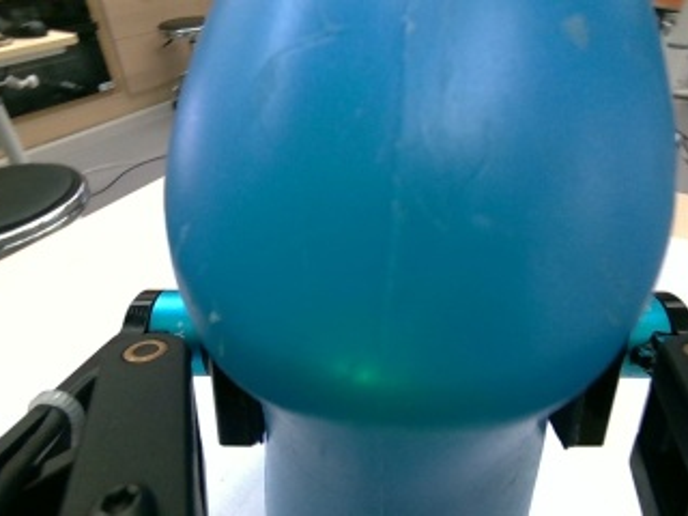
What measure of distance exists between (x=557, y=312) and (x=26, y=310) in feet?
1.095

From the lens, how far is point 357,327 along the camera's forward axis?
5.3cm

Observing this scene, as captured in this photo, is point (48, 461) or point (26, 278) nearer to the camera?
point (48, 461)

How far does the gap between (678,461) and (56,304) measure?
33.2 cm

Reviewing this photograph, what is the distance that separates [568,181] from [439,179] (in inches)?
0.54

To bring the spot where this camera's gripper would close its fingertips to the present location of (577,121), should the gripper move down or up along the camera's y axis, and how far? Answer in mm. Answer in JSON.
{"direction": "up", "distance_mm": 21}

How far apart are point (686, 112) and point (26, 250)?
3.328m

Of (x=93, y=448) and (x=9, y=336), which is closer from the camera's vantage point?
(x=93, y=448)

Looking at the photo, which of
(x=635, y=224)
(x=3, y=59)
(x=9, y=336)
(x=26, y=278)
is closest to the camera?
(x=635, y=224)

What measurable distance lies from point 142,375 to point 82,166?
2.247 meters

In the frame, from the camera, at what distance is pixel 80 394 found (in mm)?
73

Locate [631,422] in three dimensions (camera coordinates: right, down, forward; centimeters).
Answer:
(13.7, 7.8, 21.8)

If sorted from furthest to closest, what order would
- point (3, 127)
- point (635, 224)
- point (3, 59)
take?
point (3, 127), point (3, 59), point (635, 224)

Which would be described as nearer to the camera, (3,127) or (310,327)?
(310,327)

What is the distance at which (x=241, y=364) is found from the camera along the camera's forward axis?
0.061 metres

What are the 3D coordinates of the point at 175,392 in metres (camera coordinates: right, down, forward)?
(-0.022, 0.018, 0.062)

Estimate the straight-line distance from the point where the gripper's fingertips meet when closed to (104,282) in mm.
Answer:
269

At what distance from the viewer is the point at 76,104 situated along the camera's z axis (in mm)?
2219

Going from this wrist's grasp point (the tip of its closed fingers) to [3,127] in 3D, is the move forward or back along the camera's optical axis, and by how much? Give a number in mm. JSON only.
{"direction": "forward", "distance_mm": 1301}

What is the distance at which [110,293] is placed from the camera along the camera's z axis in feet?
1.014

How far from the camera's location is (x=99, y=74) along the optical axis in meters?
2.268

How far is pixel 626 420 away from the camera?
21.9 centimetres

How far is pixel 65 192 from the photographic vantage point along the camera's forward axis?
91.0 cm

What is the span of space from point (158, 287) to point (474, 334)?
295mm

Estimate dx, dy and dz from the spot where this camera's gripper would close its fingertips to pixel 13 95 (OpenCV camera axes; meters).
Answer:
(-1.405, -0.693, 1.876)

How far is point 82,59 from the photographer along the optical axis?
86.02 inches

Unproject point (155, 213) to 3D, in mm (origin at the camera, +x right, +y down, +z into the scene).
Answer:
(-169, -40, 425)
